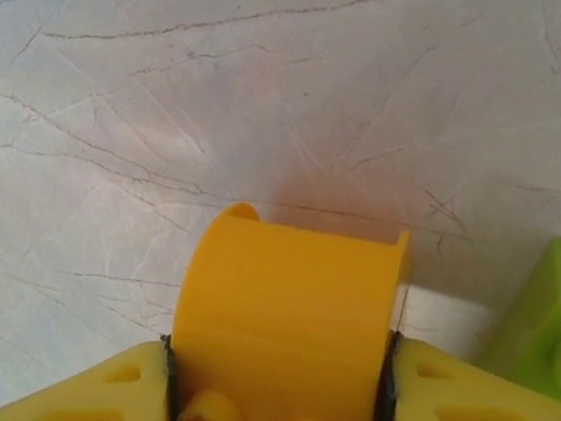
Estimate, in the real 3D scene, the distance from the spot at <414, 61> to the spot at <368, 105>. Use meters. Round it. Around 0.01 meters.
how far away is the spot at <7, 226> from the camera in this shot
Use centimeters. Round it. Around 15 centimeters.
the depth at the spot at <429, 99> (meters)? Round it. Around 0.09 meters.
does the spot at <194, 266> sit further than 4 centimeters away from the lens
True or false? True.
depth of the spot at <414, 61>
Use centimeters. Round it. Around 9 centimeters.
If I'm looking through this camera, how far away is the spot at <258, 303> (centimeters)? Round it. Around 8 centimeters.
